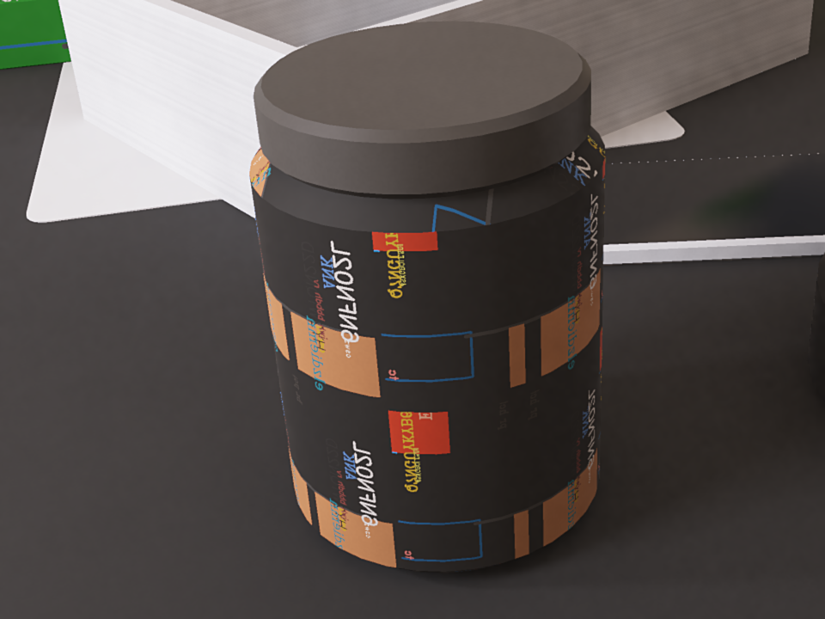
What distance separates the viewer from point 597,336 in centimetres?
28.2

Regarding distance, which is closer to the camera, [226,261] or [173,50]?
[226,261]

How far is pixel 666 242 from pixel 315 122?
0.681 ft

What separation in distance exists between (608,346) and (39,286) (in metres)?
0.208

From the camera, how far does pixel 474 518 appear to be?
27.7 cm

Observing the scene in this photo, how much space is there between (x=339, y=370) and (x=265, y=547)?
0.219 ft

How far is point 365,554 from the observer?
11.39 inches

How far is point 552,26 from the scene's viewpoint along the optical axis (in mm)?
480

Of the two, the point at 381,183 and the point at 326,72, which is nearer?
the point at 381,183

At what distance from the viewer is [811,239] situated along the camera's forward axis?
0.415 meters

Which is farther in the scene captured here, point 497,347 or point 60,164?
point 60,164

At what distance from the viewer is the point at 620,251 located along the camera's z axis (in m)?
0.418

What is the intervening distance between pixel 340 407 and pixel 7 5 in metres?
0.464

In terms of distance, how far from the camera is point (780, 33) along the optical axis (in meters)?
0.578

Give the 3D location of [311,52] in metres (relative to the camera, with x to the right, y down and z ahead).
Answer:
(-0.024, -0.060, 0.280)

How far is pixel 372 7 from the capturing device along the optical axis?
25.98 inches

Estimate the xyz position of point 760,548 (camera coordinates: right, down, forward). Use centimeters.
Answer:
(8.5, 5.9, 29.3)
